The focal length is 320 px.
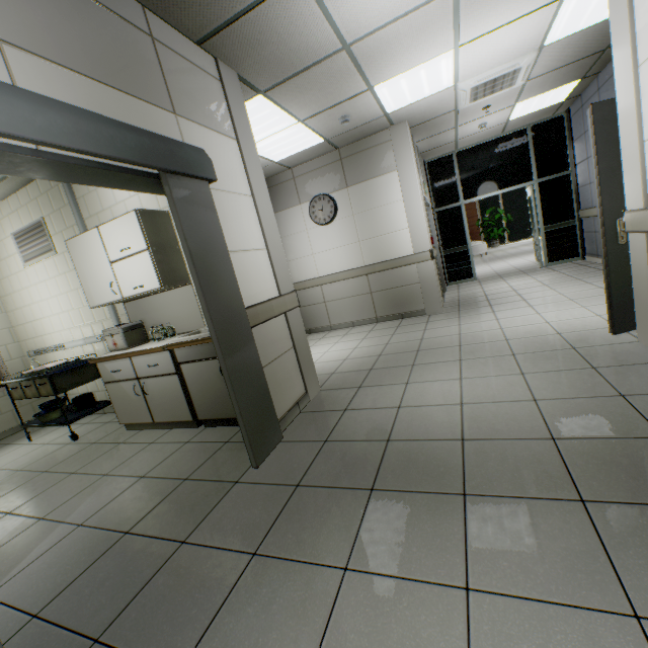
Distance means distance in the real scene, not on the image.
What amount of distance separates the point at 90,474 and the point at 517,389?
383cm

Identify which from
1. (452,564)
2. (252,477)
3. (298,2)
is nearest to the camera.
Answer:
(452,564)

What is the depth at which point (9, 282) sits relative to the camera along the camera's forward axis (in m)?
4.98

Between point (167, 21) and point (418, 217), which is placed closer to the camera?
point (167, 21)

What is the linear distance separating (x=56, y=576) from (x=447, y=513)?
219cm

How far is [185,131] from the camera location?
239cm

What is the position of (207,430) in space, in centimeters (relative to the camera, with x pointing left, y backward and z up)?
(120, -331, -109)

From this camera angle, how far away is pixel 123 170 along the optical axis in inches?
72.6

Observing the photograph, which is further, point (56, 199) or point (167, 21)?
point (56, 199)

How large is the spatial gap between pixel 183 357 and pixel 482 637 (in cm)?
294

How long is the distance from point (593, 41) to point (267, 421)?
6256 mm

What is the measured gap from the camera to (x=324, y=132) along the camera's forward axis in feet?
16.3

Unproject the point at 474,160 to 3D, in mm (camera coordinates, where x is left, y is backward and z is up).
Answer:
(-3687, -7945, 4010)

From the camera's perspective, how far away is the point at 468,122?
619cm

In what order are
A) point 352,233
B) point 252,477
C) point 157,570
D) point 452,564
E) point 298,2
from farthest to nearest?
point 352,233 → point 298,2 → point 252,477 → point 157,570 → point 452,564

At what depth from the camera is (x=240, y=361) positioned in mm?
2416

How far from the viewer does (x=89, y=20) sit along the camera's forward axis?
1.83 m

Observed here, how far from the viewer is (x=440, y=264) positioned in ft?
26.1

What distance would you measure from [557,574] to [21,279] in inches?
264

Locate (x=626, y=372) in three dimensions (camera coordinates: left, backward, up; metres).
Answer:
(-2.27, -2.44, -0.36)

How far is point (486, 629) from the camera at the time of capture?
1098mm

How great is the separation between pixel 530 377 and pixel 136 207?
437 centimetres

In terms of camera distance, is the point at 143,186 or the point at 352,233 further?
the point at 352,233
